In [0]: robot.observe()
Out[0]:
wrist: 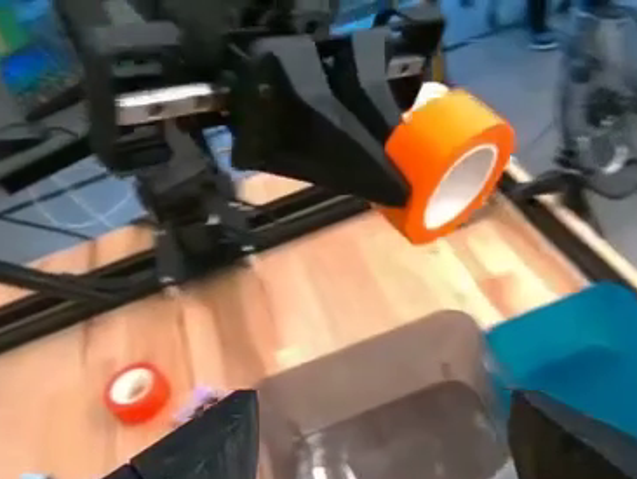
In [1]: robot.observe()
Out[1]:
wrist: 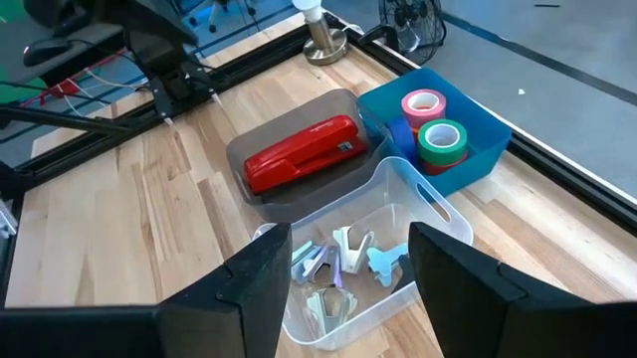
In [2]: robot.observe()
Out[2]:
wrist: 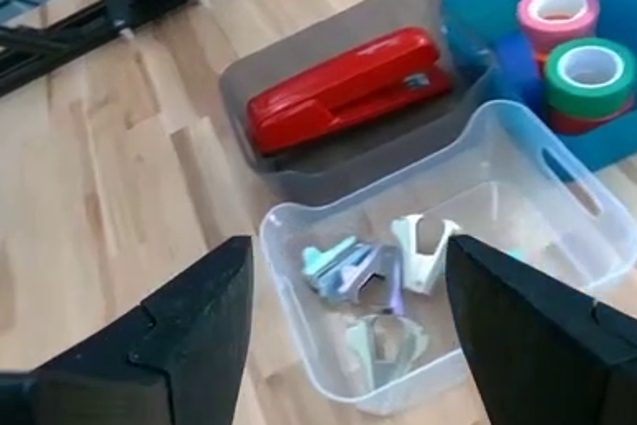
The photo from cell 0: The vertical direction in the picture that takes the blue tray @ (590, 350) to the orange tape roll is up.
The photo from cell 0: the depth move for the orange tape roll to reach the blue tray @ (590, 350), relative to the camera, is farther
